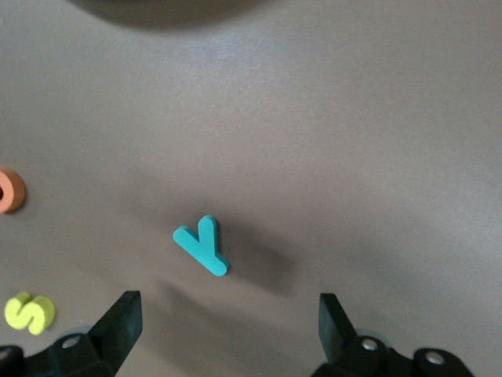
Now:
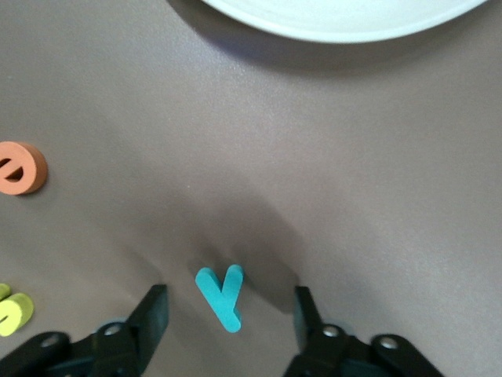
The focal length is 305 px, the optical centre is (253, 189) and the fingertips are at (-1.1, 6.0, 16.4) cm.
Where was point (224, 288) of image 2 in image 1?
[200, 238]
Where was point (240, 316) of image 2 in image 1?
[223, 258]
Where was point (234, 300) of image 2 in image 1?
[213, 245]
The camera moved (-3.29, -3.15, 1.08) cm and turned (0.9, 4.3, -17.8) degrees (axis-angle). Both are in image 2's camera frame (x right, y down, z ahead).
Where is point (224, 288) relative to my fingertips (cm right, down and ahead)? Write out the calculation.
Same point in image 1: (200, 238)
Lens distortion: small
Corrected for the turn = (200, 238) rotated by (-0.9, -4.3, 17.8) degrees = (163, 221)
Shift in y = 221 − 288 = -67 px
Pixels from centre = 221 − 189 = 32 px
Depth = (focal length × move down − pixels from centre × move ahead) / shift = (305 × (-3.15) − 32 × 1.08) / (-67) = (-960.75 − 34.56) / (-67) = -995.31 / (-67) = 14.9 cm
Right of the camera = (x − centre x) × depth / focal length = (224 − 253) × 14.9 / 305 = -1.4 cm
Down from the camera = (y − centre y) × depth / focal length = (288 − 189) × 14.9 / 305 = 4.8 cm
From the fingertips = (right, down, depth) − fingertips = (-1.4, 4.8, 14.9) − (-1.1, 6.0, 16.4) = (-0.3, -1.2, -1.5) cm
Is that point where the fingertips would close? maybe
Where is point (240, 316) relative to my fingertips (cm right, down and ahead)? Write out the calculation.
Same point in image 1: (223, 258)
Lens distortion: small
Corrected for the turn = (223, 258) rotated by (-0.9, -4.3, 17.8) degrees = (179, 248)
Shift in y = 248 − 316 = -68 px
Pixels from centre = 248 − 189 = 59 px
Depth = (focal length × move down − pixels from centre × move ahead) / shift = (305 × (-3.15) − 59 × 1.08) / (-68) = (-960.75 − 63.72) / (-68) = -1024.47 / (-68) = 15.1 cm
Right of the camera = (x − centre x) × depth / focal length = (240 − 253) × 15.1 / 305 = -0.6 cm
Down from the camera = (y − centre y) × depth / focal length = (316 − 189) × 15.1 / 305 = 6.3 cm
From the fingertips = (right, down, depth) − fingertips = (-0.6, 6.3, 15.1) − (-1.1, 6.0, 16.4) = (0.5, 0.3, -1.3) cm
Is that point where the fingertips would close? yes
